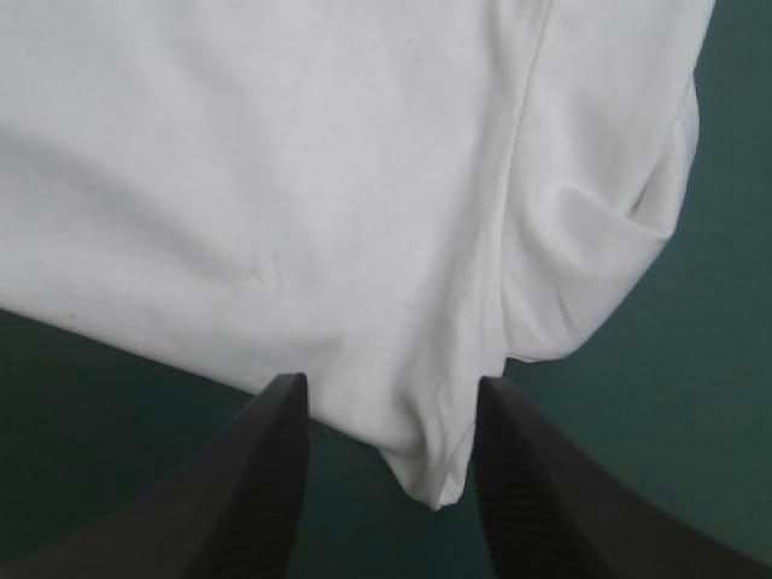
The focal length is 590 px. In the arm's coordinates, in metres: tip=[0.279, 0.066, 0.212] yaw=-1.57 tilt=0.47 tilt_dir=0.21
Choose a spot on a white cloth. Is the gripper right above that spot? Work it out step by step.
White cloth: pixel (379, 198)
Spot straight below the gripper: (416, 369)
Offset right in the picture ≈ -0.017 m
Offset up in the picture ≈ 0.072 m
Picture right, in the arm's axes = (cos(yaw), sin(yaw)) = (cos(-1.57), sin(-1.57)) = (0.001, -1.000)
Picture up, in the arm's axes = (-sin(yaw), cos(yaw)) = (1.000, 0.001)
Move = offset right × picture right + offset up × picture up = -0.017 × (0.001, -1.000) + 0.072 × (1.000, 0.001) = (0.072, 0.017) m
New position = tip + move = (0.279, 0.066) + (0.072, 0.017) = (0.351, 0.083) m
Distance to move = √(0.072² + 0.017²) = 0.074 m
Lined up (within 0.02 m)? 0.074 ≥ 0.02, so no
